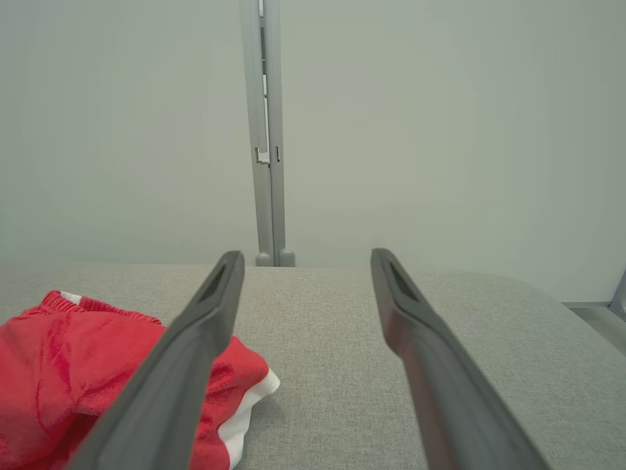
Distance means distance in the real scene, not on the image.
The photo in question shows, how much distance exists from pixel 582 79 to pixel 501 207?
295 mm

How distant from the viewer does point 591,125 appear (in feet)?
2.266

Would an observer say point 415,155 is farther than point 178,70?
Yes

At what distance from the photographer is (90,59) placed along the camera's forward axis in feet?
2.032

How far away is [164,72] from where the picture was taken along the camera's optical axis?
2.072 ft

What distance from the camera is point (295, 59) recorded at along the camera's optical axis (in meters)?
0.638

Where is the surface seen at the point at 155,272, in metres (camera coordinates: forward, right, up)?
(0.458, -0.229, -0.055)

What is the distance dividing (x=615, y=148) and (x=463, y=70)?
391mm

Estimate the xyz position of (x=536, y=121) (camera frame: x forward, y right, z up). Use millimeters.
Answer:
(687, 471, 238)

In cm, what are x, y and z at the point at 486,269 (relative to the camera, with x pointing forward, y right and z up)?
(82.2, 43.4, -8.6)

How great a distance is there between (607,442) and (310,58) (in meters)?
0.684

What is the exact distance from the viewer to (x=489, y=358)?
12.27 inches

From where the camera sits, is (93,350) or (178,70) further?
(178,70)

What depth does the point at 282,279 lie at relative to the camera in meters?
0.448

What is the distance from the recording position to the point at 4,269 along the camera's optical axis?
1.518 ft

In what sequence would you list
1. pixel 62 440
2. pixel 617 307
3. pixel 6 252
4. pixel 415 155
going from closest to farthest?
pixel 62 440 → pixel 415 155 → pixel 6 252 → pixel 617 307

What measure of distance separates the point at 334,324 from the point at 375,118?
19.26 inches

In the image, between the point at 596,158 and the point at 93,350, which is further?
the point at 596,158

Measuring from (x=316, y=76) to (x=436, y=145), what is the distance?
29.4cm

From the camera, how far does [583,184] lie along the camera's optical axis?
2.429 ft

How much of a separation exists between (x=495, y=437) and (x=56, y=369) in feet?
0.762

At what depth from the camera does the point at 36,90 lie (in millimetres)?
639

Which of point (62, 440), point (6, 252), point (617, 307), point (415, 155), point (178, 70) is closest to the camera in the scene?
point (62, 440)
